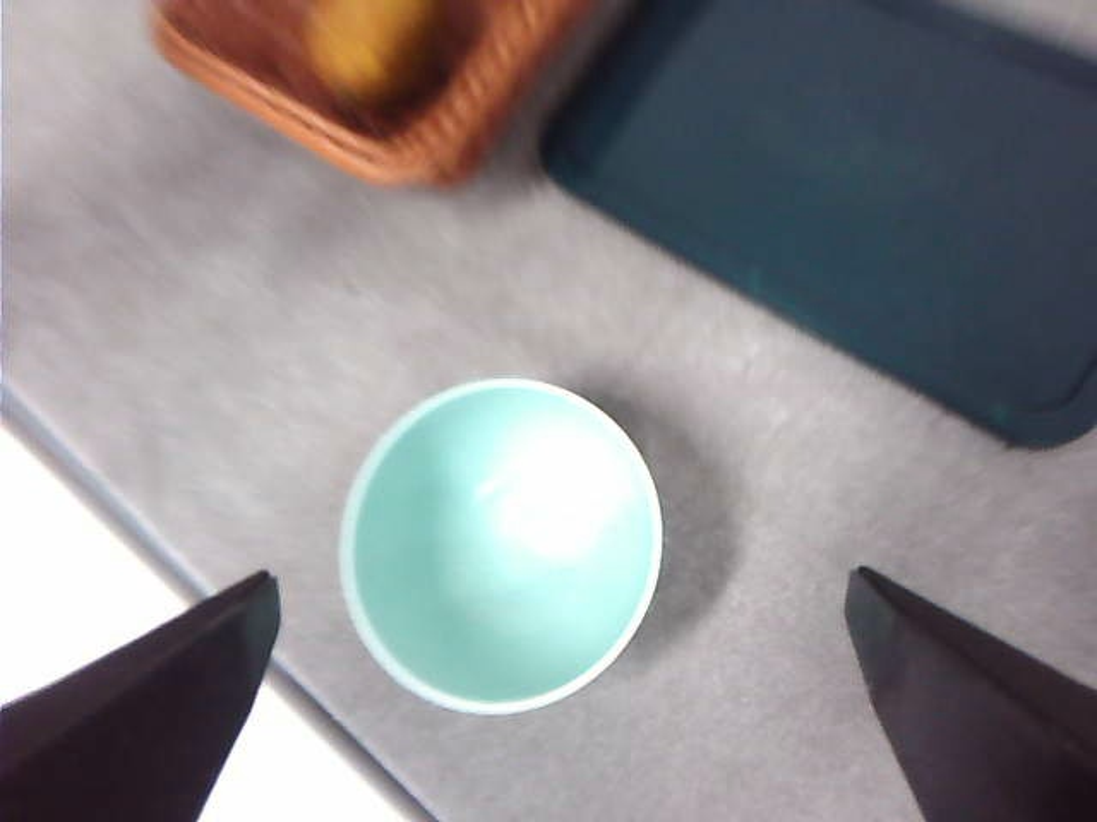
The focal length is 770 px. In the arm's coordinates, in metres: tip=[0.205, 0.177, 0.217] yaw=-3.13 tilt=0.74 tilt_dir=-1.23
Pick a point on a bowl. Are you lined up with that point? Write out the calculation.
Bowl: pixel (501, 545)
Where the gripper would land if lowered vertically: (700, 639)
Error right in the picture ≈ -0.081 m
Error up in the picture ≈ 0.038 m
Picture right, in the arm's axes = (cos(yaw), sin(yaw)) = (cos(-3.13), sin(-3.13)) = (-1.000, -0.012)
Picture up, in the arm's axes = (-sin(yaw), cos(yaw)) = (0.012, -1.000)
Move = error right * picture right + error up * picture up = -0.081 * (-1.000, -0.012) + 0.038 * (0.012, -1.000) = (0.081, -0.037) m
Target = tip + move = (0.205, 0.177) + (0.081, -0.037) = (0.286, 0.140) m
Distance to move = sqrt(0.081^2 + (-0.037)^2) = 0.089 m
Lined up (within 0.02 m)? 0.089 >= 0.02, so no
